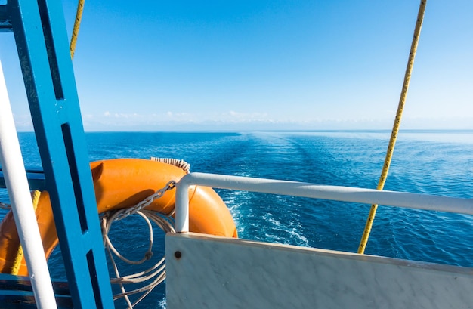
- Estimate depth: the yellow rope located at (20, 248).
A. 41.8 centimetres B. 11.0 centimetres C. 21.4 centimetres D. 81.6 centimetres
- D.
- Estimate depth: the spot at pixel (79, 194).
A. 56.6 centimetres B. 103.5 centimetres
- A.
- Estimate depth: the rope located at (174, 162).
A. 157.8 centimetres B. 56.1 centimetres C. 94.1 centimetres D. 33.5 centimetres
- C.
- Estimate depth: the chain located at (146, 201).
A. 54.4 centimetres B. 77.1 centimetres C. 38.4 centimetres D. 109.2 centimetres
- B.
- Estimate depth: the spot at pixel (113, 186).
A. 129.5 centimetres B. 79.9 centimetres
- B.
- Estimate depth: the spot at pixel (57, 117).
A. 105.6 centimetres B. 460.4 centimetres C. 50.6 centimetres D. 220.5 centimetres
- C.
